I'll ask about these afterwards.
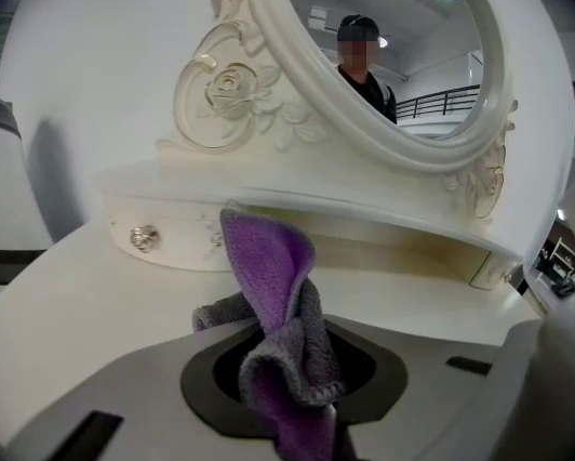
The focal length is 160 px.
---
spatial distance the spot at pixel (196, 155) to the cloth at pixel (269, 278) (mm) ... 200
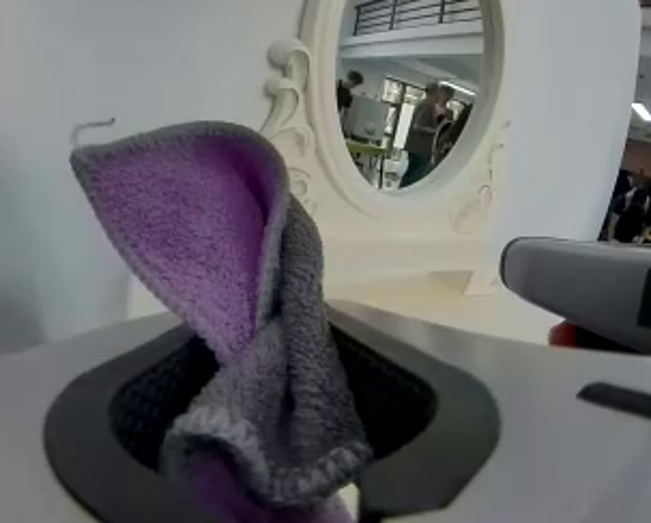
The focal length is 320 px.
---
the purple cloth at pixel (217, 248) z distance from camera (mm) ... 84
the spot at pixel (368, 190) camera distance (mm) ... 628
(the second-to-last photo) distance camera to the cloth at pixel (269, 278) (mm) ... 95
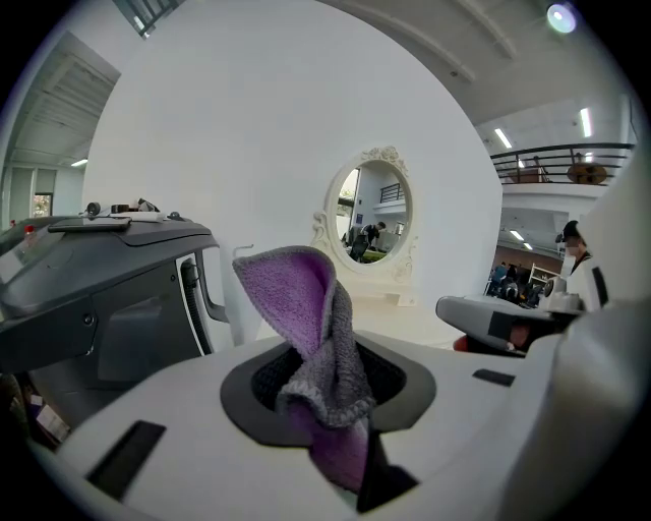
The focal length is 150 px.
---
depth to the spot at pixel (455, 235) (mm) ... 965
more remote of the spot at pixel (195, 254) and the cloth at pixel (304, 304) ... spot at pixel (195, 254)
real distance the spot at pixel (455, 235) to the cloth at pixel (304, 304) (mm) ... 1350
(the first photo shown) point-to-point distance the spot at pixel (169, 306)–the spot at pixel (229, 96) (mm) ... 228
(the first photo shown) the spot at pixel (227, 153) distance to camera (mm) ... 197
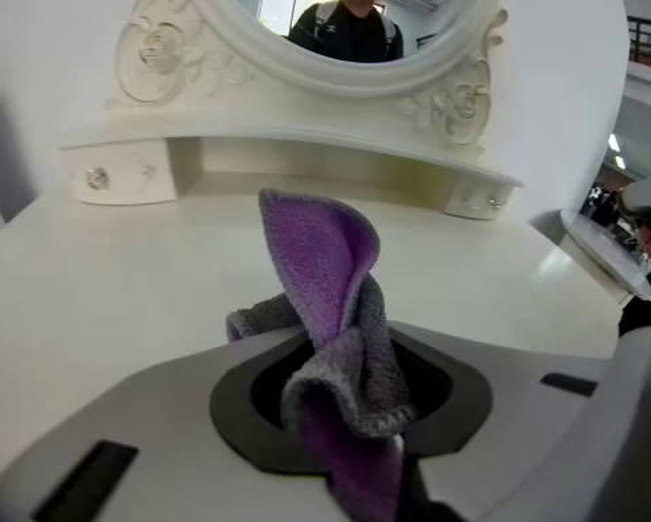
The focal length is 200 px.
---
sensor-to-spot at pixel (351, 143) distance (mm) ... 194
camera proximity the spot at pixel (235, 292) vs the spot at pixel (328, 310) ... spot at pixel (328, 310)
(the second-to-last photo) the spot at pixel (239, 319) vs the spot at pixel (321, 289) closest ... spot at pixel (321, 289)
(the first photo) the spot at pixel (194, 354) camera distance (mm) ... 58
